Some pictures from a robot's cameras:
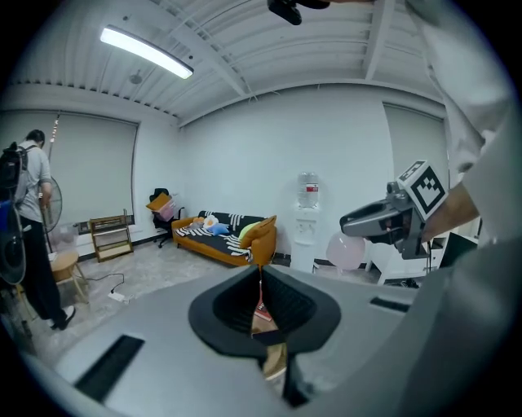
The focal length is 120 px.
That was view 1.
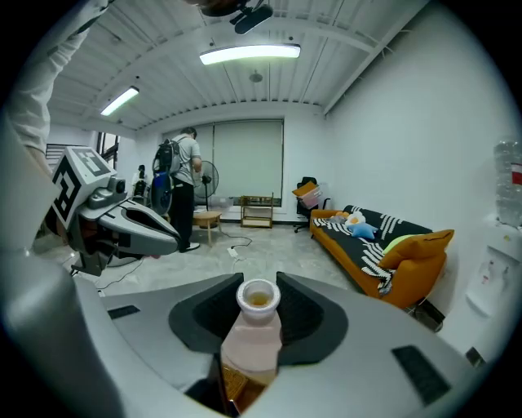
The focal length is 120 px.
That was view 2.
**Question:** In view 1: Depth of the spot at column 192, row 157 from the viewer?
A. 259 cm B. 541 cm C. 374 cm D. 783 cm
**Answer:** A. 259 cm

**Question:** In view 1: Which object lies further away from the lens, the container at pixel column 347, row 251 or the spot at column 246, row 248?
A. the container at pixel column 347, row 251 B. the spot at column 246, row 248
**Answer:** B. the spot at column 246, row 248

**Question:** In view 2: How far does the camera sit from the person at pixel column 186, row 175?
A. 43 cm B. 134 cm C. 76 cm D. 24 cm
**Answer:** B. 134 cm

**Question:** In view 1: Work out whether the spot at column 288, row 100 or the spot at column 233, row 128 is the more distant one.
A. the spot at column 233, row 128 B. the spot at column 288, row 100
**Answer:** A. the spot at column 233, row 128

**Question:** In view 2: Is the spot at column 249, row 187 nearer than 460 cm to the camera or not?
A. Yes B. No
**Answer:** A. Yes

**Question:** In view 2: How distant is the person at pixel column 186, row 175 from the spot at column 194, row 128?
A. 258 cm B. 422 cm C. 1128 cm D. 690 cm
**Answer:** A. 258 cm

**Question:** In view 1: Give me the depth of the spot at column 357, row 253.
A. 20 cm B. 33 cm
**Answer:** A. 20 cm

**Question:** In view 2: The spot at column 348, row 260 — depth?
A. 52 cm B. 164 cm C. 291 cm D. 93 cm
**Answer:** D. 93 cm

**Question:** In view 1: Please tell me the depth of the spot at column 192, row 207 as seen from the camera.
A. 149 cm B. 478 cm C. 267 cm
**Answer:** C. 267 cm

